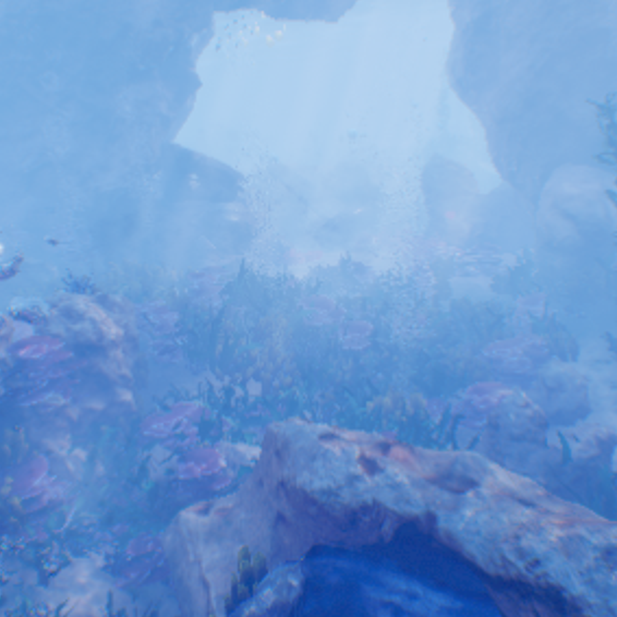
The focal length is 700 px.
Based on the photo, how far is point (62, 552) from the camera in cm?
950

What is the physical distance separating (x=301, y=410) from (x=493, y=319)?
644cm

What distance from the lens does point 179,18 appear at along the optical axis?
2217 centimetres

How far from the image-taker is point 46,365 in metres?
11.3

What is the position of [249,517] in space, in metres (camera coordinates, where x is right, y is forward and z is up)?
(-0.81, 9.34, -2.69)

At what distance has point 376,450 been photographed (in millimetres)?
8864

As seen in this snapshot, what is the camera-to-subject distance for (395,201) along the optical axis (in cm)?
3838

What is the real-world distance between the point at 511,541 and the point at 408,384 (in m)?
8.05

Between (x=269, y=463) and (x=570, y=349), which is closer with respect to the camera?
(x=269, y=463)

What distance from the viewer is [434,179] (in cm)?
2823

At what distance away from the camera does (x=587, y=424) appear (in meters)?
11.7

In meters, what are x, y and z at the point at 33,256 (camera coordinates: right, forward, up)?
(-9.64, 23.64, 1.89)

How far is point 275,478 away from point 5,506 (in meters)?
4.14

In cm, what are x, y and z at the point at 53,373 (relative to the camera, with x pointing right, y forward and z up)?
(-416, 1115, -102)

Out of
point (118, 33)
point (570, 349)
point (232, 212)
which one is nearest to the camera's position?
point (570, 349)

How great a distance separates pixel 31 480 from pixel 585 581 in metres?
7.61

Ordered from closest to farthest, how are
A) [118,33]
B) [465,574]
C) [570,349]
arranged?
[465,574], [570,349], [118,33]

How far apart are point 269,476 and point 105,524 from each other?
3234 mm

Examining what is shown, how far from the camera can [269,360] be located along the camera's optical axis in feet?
49.2

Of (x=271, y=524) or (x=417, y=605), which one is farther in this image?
(x=271, y=524)

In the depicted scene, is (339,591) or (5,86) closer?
(339,591)

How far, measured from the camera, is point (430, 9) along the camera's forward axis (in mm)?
55444

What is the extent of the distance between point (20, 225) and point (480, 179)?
29.6 meters
